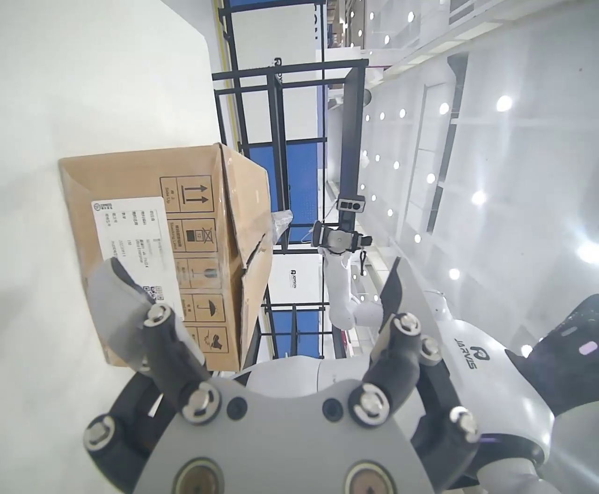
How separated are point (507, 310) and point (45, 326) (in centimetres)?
565.4

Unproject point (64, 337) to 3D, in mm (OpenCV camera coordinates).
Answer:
(-208, 81, 196)

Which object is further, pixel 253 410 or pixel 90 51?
pixel 90 51

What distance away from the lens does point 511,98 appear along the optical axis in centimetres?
353.9

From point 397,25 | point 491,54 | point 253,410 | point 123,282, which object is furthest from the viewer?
point 397,25

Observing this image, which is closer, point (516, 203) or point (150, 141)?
point (150, 141)

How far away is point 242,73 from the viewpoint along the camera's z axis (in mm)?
813

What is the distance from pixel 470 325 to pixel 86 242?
2.366 feet

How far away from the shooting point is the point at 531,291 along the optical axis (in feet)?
11.479

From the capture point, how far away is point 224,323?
234 mm

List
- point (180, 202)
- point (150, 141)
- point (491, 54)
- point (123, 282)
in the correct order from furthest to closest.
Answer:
point (491, 54) > point (150, 141) > point (180, 202) > point (123, 282)

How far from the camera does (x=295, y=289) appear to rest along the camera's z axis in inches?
151.39

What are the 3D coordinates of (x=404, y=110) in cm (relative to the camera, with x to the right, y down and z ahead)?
(287.8, -343.0, 531.0)

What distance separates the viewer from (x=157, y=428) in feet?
0.239

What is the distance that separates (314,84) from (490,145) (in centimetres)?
496.5

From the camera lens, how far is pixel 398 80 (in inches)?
205.02

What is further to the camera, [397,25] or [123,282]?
[397,25]

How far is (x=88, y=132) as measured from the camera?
223mm

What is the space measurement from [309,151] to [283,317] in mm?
2475

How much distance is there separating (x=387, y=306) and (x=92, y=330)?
0.285 m

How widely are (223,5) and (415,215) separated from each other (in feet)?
18.203

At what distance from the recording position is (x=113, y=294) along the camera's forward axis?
0.262 feet

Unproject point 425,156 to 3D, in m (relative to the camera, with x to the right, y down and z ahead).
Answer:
(3.386, -2.315, 5.335)
